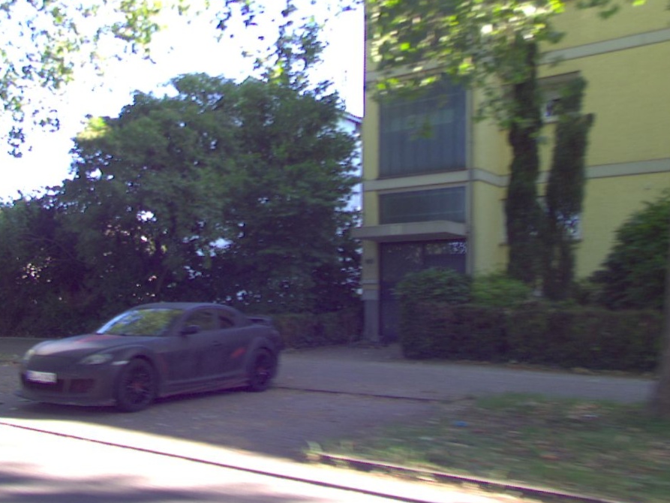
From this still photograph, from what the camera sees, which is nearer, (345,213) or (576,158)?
(576,158)

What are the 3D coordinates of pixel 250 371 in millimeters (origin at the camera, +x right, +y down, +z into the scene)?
(-1220, 1704, 10822)

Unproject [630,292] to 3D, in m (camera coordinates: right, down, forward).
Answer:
(5.45, 0.77, 15.37)

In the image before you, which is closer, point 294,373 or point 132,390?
point 132,390

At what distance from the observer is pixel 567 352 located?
1359 cm

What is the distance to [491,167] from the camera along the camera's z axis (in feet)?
62.1

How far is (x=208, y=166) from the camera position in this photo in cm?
1929

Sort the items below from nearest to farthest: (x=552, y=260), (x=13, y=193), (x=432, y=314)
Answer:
(x=432, y=314)
(x=552, y=260)
(x=13, y=193)

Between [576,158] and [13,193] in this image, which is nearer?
[576,158]

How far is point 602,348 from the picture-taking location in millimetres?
13274

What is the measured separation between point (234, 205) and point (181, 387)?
909 centimetres

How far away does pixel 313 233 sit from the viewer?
18978 mm

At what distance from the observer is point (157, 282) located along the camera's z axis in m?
19.6

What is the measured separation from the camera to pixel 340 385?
38.2 feet

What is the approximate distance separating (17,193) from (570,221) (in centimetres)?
1549

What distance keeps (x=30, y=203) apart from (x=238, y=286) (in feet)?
24.2

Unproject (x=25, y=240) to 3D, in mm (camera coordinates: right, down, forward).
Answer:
(-8441, -321, 19455)

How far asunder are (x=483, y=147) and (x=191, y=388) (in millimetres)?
11124

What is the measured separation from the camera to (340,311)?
19.9 meters

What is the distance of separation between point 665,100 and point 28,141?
50.0ft

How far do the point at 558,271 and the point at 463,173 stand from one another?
385 cm

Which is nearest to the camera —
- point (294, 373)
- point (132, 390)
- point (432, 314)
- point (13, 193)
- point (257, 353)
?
point (132, 390)

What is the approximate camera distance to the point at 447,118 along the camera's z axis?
1900cm
